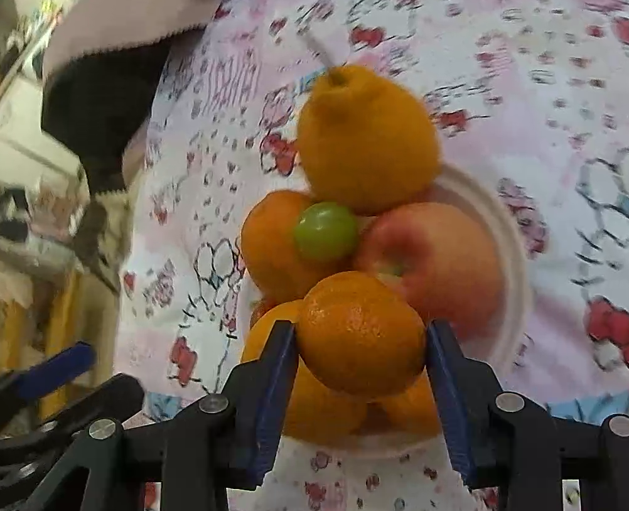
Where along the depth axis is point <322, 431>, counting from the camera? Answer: Approximately 18.9 centimetres.
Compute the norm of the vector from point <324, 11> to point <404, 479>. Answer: Straight line: 46.8 centimetres.
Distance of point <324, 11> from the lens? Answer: I'd estimate 39.4 centimetres.
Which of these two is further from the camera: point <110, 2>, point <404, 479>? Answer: It's point <110, 2>.
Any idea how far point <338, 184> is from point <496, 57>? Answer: 18.4 centimetres or so.
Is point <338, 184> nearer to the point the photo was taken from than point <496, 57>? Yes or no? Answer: yes
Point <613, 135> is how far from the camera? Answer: I'd say 18.4 centimetres.
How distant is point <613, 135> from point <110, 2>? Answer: They're about 62.9 centimetres apart.
